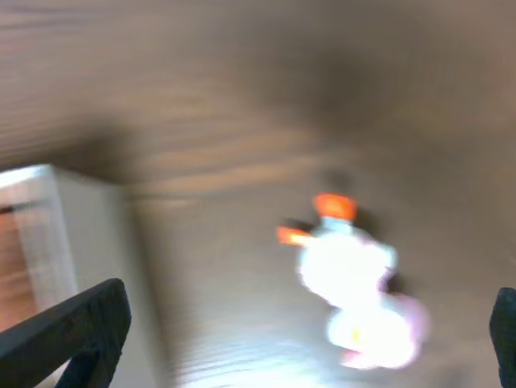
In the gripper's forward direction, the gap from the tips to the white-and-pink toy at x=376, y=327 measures 0.125 m.
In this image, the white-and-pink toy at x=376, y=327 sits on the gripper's right.
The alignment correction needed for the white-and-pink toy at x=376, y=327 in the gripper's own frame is 0.048 m to the right and 0.135 m down.
